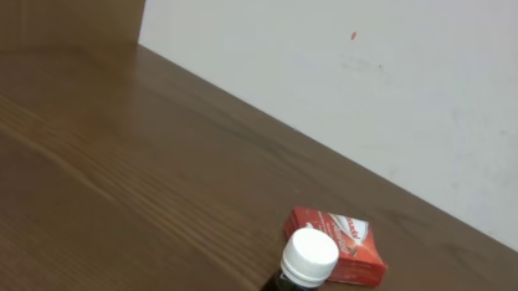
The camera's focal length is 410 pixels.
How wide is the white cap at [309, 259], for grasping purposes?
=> 2.9cm
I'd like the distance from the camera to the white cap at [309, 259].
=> 21.7cm
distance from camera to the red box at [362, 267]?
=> 37.6cm
